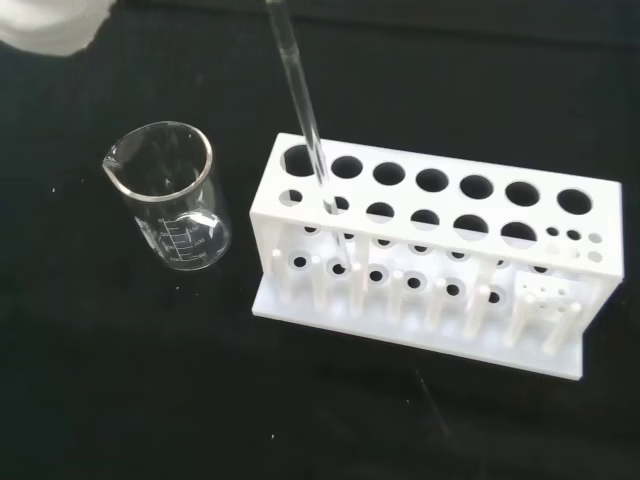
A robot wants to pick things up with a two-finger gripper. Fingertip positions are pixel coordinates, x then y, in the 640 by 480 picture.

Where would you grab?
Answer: [[106, 208], [230, 164]]

